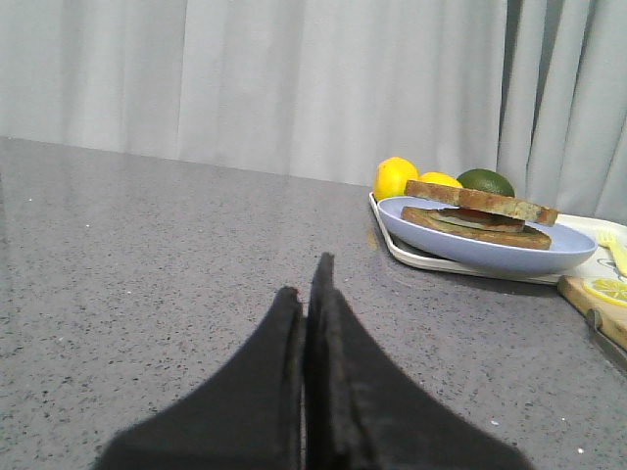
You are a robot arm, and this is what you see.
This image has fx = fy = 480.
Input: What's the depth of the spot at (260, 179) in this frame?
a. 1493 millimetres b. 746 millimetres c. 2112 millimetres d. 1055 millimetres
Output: b
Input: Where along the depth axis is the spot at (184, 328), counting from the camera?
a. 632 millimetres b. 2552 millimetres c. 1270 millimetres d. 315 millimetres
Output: d
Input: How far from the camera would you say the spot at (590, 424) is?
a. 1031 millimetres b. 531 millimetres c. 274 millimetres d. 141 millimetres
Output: c
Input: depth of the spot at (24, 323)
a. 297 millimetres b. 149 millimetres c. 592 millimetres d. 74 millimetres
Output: a
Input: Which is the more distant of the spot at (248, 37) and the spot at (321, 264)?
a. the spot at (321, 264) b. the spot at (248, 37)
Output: b
